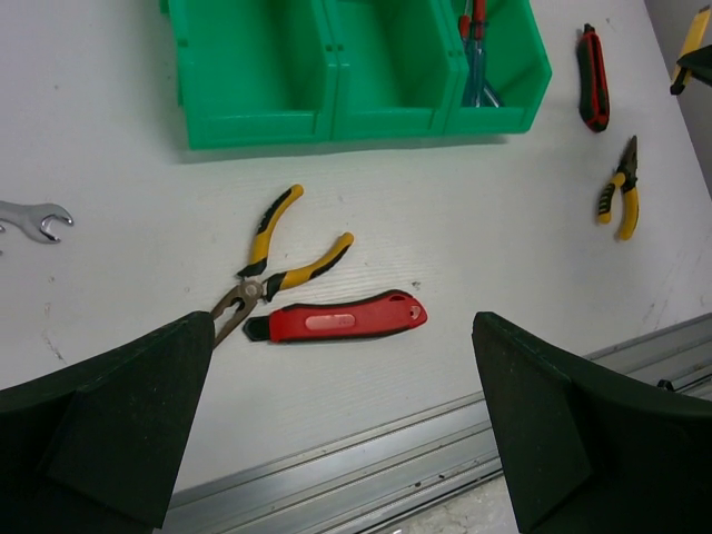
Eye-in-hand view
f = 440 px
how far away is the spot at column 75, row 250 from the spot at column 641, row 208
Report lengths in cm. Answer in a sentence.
It comes to 64.4 centimetres.
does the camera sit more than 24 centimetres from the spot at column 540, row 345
No
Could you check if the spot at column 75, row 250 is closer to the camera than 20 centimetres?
No
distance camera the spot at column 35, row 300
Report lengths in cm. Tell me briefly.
30.1 centimetres or so.
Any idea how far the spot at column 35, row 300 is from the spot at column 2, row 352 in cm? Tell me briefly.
Somewhere around 3.8 centimetres.
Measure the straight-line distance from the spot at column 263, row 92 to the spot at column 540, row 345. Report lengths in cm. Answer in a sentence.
That's roughly 36.8 centimetres.
